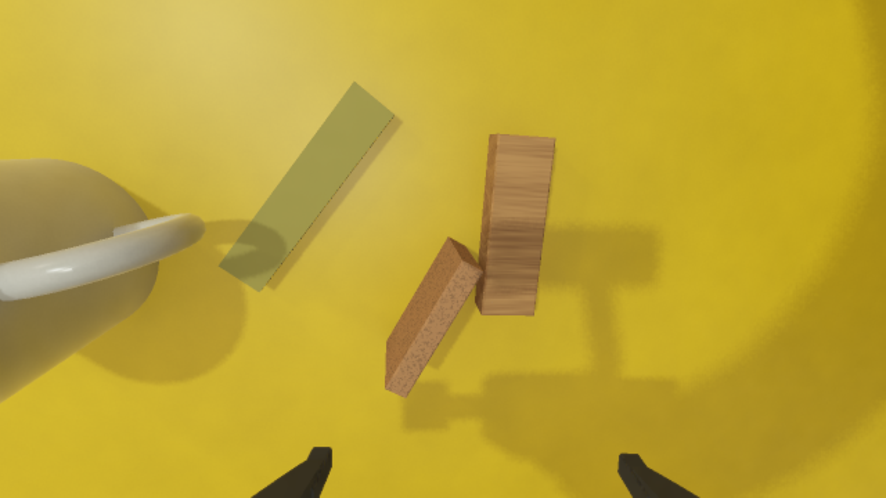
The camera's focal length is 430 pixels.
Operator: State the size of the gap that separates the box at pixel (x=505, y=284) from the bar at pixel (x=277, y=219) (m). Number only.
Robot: 0.041
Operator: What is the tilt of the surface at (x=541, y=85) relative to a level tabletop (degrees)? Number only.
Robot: 0
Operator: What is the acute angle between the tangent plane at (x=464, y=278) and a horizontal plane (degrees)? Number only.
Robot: 1
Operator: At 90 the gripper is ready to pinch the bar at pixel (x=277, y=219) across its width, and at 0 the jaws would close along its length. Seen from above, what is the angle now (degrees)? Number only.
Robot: 52
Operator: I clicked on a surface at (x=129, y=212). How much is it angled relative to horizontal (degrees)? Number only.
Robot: 89
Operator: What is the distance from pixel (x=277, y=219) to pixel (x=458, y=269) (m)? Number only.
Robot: 0.079
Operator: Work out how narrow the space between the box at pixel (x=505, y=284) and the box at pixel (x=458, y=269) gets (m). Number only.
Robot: 0.007
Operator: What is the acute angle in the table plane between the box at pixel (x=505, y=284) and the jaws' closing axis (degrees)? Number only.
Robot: 87
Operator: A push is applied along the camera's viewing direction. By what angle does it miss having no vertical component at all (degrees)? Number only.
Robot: 74
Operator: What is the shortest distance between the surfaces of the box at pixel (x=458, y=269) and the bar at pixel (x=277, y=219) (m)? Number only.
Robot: 0.051
